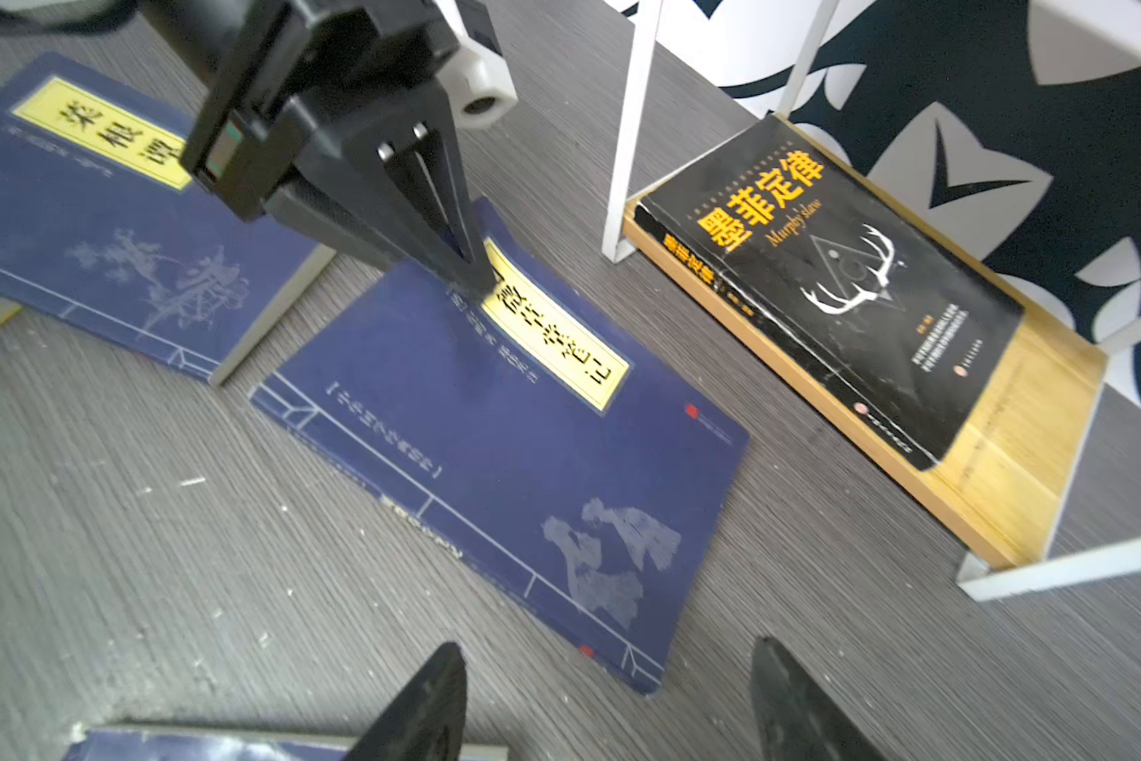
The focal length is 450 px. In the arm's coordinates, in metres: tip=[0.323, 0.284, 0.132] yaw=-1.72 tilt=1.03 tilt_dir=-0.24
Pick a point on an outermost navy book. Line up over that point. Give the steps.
Outermost navy book: pixel (503, 414)
Going straight down, the gripper lands at: (566, 682)
Gap right in the image ≈ -0.035 m
Gap up in the image ≈ 0.093 m
Image right, in the arm's axes = (cos(yaw), sin(yaw)) = (cos(-1.72), sin(-1.72)) = (-0.149, -0.989)
Image up, in the arm's axes = (-sin(yaw), cos(yaw)) = (0.989, -0.149)
Move = gap right × image right + gap up × image up = -0.035 × (-0.149, -0.989) + 0.093 × (0.989, -0.149) = (0.097, 0.021) m
Goal = tip + move = (0.323, 0.284) + (0.097, 0.021) = (0.420, 0.305) m
Distance to move = √(0.097² + 0.021²) = 0.099 m
Lined up before moving (within 0.02 m)? 0.099 ≥ 0.02, so no
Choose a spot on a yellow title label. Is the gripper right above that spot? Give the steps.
Yellow title label: pixel (135, 137)
Going straight down, the gripper lands at: (566, 682)
Gap right in the image ≈ -0.259 m
Gap up in the image ≈ 0.252 m
Image right, in the arm's axes = (cos(yaw), sin(yaw)) = (cos(-1.72), sin(-1.72)) = (-0.149, -0.989)
Image up, in the arm's axes = (-sin(yaw), cos(yaw)) = (0.989, -0.149)
Move = gap right × image right + gap up × image up = -0.259 × (-0.149, -0.989) + 0.252 × (0.989, -0.149) = (0.288, 0.219) m
Goal = tip + move = (0.323, 0.284) + (0.288, 0.219) = (0.611, 0.503) m
Distance to move = √(0.288² + 0.219²) = 0.362 m
Lined up (within 0.02 m)? 0.362 ≥ 0.02, so no
